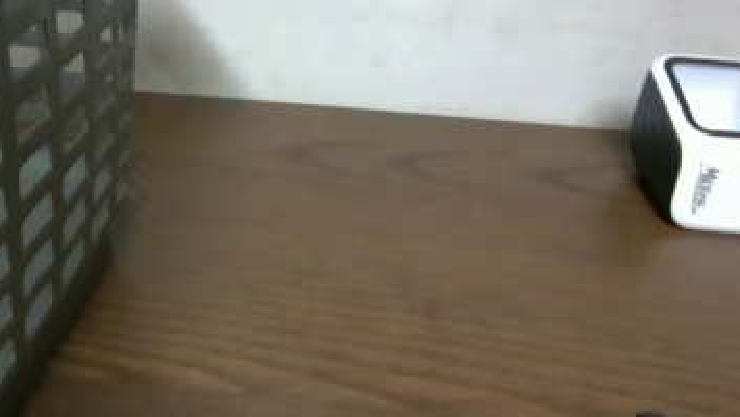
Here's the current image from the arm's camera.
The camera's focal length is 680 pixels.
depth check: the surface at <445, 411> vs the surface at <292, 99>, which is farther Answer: The surface at <292, 99>
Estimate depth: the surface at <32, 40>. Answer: 222 mm
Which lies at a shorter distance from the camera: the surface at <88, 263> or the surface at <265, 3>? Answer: The surface at <88, 263>
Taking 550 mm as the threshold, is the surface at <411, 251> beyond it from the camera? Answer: No
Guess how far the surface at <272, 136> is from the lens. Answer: 547 mm
